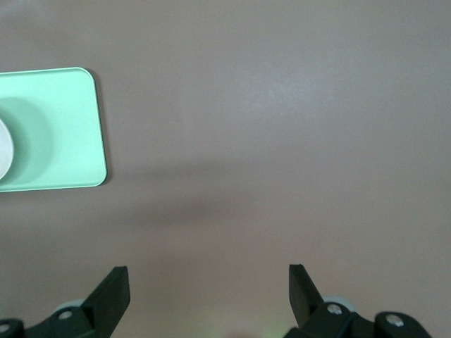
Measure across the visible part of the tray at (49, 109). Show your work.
Real size ~ 26.6 cm
Edge pixels: (46, 69), (53, 188)
Size in pixels = sqrt((53 - 46)**2 + (188 - 69)**2) = 119 px
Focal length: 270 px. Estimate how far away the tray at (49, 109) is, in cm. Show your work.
Depth = focal length * real size / size in pixels = 270 * 26.6 / 119 = 60.4 cm
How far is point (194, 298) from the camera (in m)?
0.675
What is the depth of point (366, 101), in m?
0.585
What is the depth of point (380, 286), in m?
0.652
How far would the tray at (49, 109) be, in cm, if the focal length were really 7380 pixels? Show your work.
Depth = focal length * real size / size in pixels = 7380 * 26.6 / 119 = 1649.6 cm
